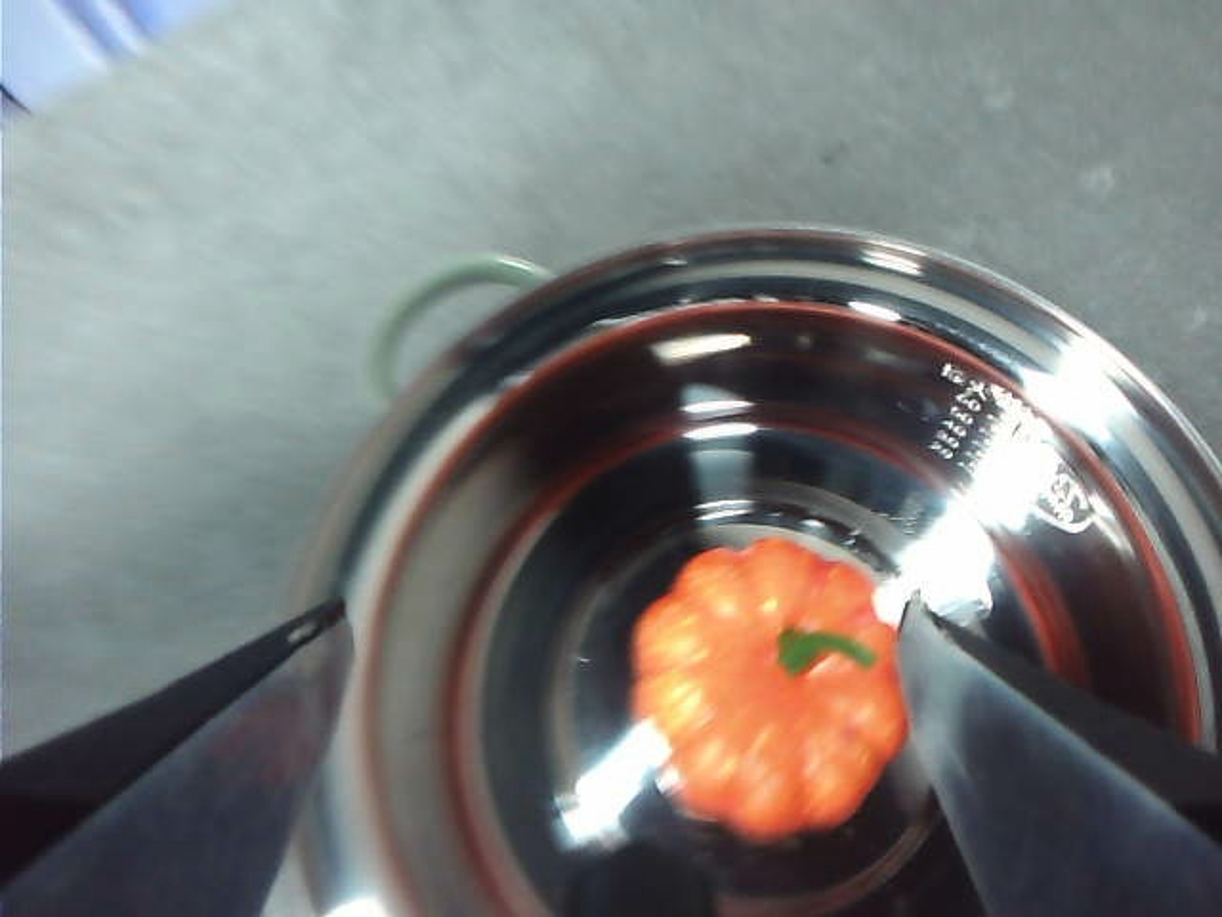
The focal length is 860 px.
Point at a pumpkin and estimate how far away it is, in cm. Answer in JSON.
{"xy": [768, 684], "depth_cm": 22.7}
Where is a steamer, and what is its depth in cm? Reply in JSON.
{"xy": [480, 480], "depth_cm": 25.5}
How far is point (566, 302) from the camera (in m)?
0.243
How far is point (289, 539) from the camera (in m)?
0.371
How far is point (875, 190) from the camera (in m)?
0.406
